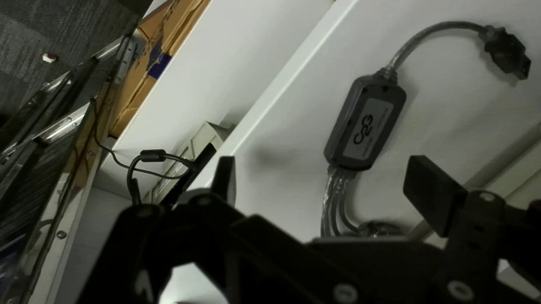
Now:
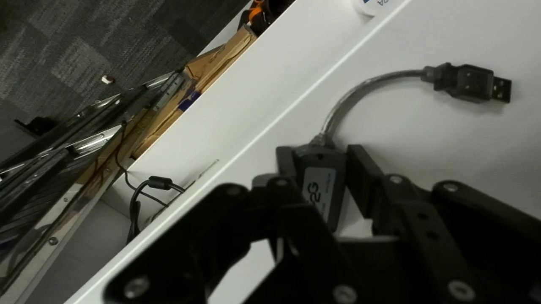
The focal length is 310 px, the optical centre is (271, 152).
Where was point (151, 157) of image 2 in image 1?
[134, 132]
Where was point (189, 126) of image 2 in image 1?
[169, 91]
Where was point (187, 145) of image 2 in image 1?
[170, 111]
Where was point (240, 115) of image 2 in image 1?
[219, 70]
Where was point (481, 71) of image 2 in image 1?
moved
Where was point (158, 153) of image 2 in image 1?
[141, 126]
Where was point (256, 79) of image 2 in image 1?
[229, 29]
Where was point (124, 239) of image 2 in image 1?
hidden
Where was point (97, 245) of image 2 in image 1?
[104, 229]
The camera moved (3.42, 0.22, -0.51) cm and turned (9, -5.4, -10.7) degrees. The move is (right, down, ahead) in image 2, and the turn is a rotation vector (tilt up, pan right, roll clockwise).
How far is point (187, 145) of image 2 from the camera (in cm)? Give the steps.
In image 1: (170, 111)
Lens distortion: small
Without the rotation = (170, 111) rotated by (-9, 5.4, 10.7) degrees = (207, 145)
Shift in x = 207 - 187 = 20 px
Pixels from centre = 207 - 271 = -64 px
Depth = (focal length * move right - pixels from centre * move ahead) / shift = (310 * 3.42 - (-64) * (-0.51)) / 20 = (1060.2 - 32.64) / 20 = 1027.56 / 20 = 51.4 cm
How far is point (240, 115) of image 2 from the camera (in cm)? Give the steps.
In image 1: (219, 70)
Lens distortion: small
Without the rotation = (219, 70) rotated by (-9, 5.4, 10.7) degrees = (261, 116)
Shift in x = 261 - 240 = 21 px
Pixels from centre = 261 - 271 = -10 px
Depth = (focal length * move right - pixels from centre * move ahead) / shift = (310 * 3.42 - (-10) * (-0.51)) / 21 = (1060.2 - 5.1) / 21 = 1055.1 / 21 = 50.2 cm
